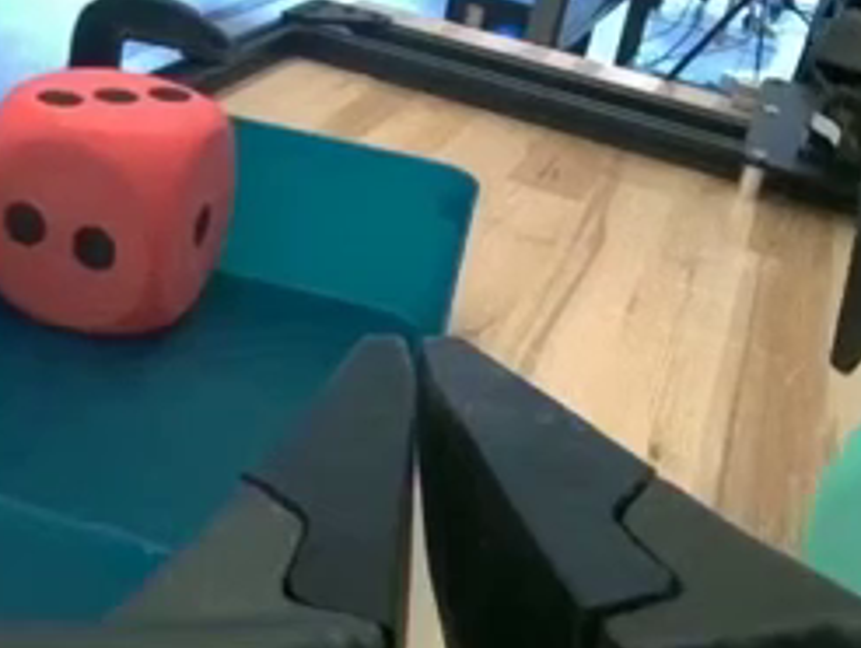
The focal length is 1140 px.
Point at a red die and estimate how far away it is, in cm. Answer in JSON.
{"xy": [106, 148], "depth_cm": 39.3}
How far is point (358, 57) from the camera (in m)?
0.777
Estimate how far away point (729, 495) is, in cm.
39.6
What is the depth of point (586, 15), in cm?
253.2
